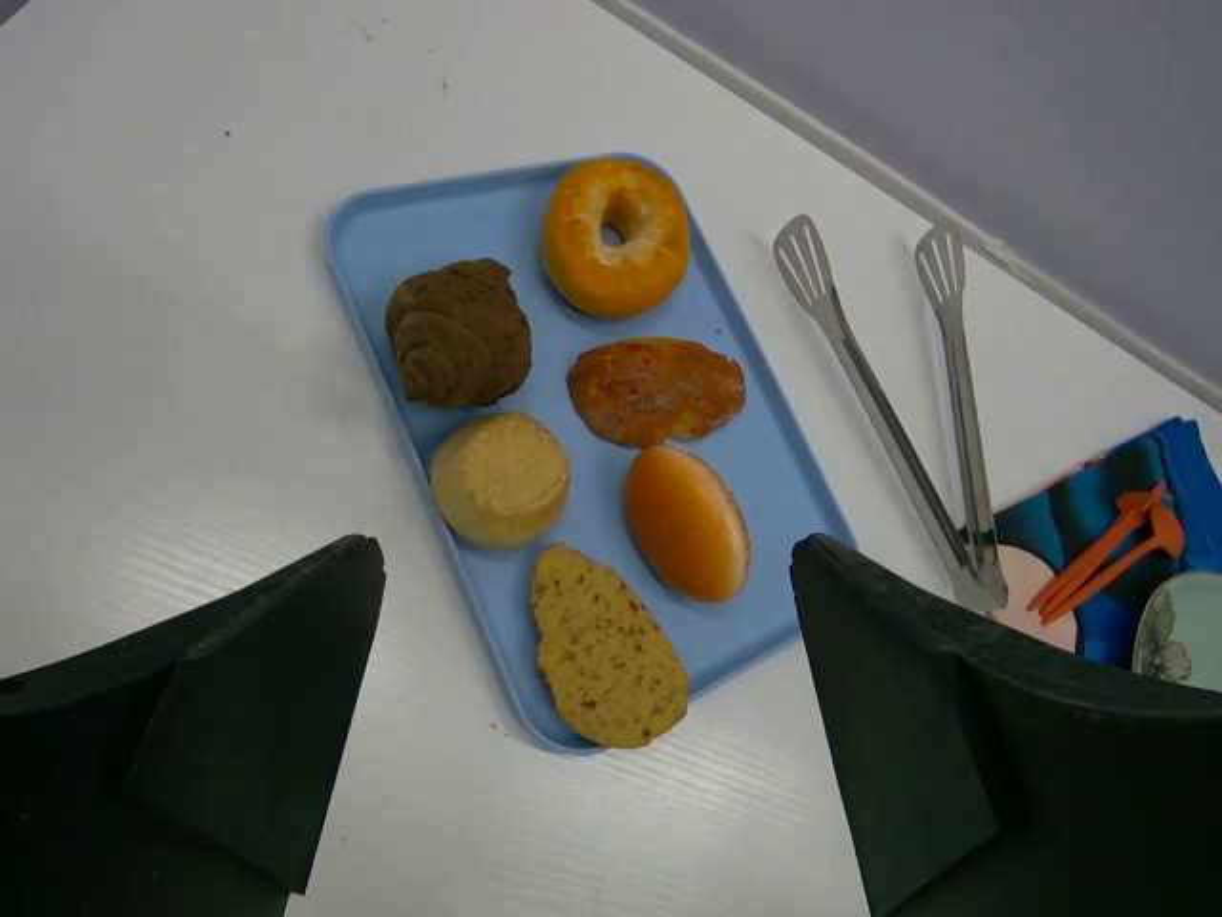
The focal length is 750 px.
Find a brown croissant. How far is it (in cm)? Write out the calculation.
Location: (455, 319)
Edge pixels: (441, 270), (480, 406)
Size in pixels = sqrt((480 - 441)^2 + (406 - 270)^2) = 141 px
True size: about 6.8 cm
Distance from the camera = focal length * true size / size in pixels = 750 * 6.8 / 141 = 36.2 cm
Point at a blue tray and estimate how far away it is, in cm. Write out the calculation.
Location: (392, 234)
Edge pixels: (469, 177), (721, 679)
Size in pixels = sqrt((721 - 469)^2 + (679 - 177)^2) = 562 px
True size: about 30.8 cm
Distance from the camera = focal length * true size / size in pixels = 750 * 30.8 / 562 = 41.1 cm
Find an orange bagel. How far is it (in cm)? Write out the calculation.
Location: (613, 281)
Edge pixels: (543, 237), (690, 237)
Size in pixels = 690 - 543 = 147 px
True size: about 8.3 cm
Distance from the camera = focal length * true size / size in pixels = 750 * 8.3 / 147 = 42.3 cm
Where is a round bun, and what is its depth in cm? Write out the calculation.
Location: (684, 516)
Edge pixels: (639, 455), (735, 593)
Size in pixels = sqrt((735 - 639)^2 + (593 - 455)^2) = 168 px
True size: about 8.3 cm
Distance from the camera = focal length * true size / size in pixels = 750 * 8.3 / 168 = 37.1 cm
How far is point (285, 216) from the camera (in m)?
0.380
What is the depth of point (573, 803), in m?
0.343
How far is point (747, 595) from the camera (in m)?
0.409
